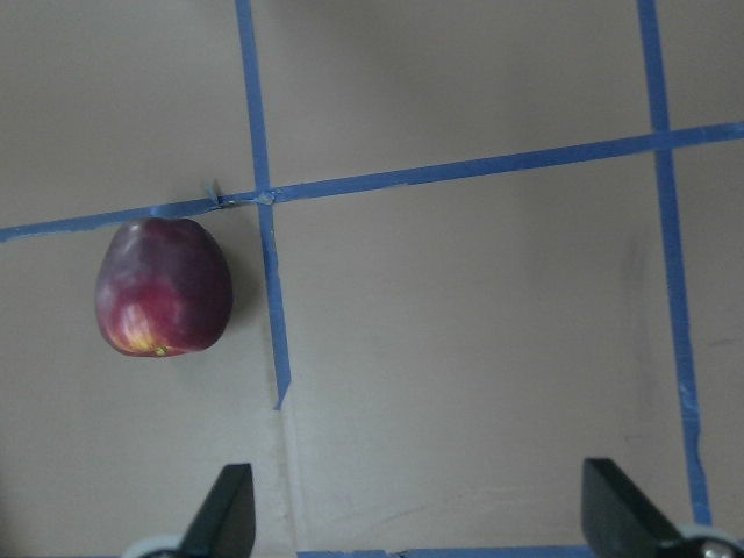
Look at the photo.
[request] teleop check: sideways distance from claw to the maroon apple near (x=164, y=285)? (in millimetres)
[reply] 129 left
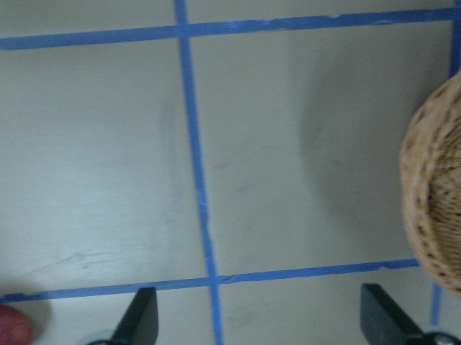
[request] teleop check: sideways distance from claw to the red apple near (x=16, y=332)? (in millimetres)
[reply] 227 left
